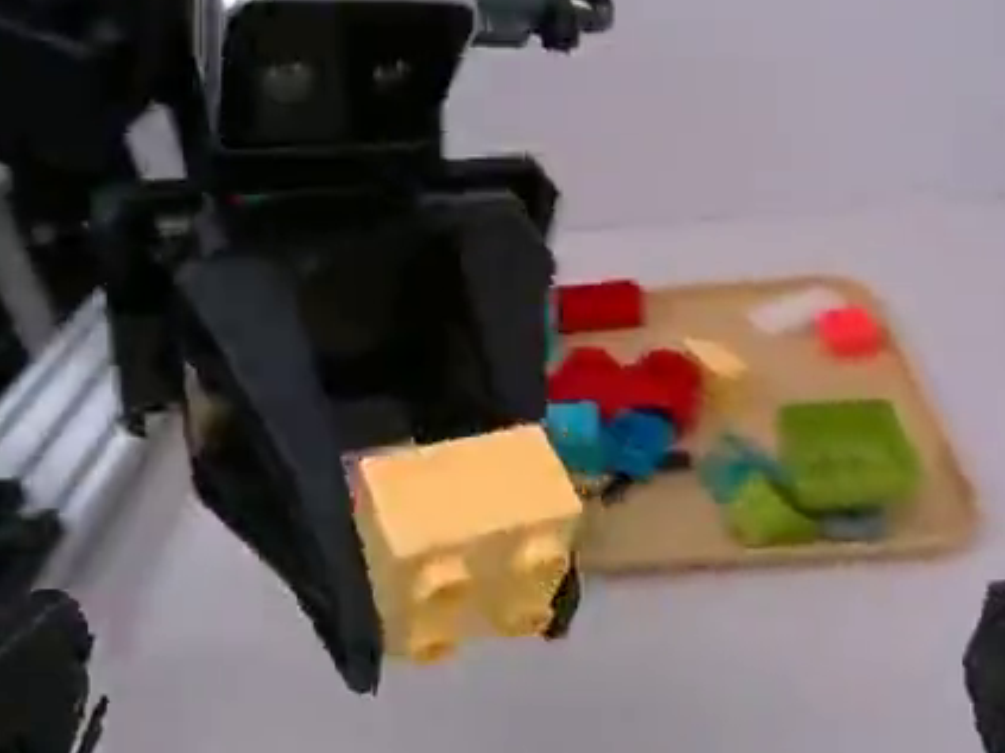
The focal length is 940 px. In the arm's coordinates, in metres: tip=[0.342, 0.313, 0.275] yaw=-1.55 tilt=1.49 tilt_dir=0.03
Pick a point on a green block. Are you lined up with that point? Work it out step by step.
Green block: at (847, 454)
Going straight down, the gripper lands: below the image
Gap right in the image ≈ 0.141 m
Gap up in the image ≈ 0.326 m
Image right, in the arm's axes = (cos(yaw), sin(yaw)) = (cos(-1.55), sin(-1.55)) = (0.021, -1.000)
Image up, in the arm's axes = (-sin(yaw), cos(yaw)) = (1.000, 0.021)
Move = gap right · image right + gap up · image up = 0.141 · (0.021, -1.000) + 0.326 · (1.000, 0.021) = (0.329, -0.134) m
Goal = tip + move = (0.342, 0.313) + (0.329, -0.134) = (0.671, 0.179) m
Distance to move = √(0.329² + (-0.134)²) = 0.355 m
Lined up (within 0.02 m)? 0.355 ≥ 0.02, so no
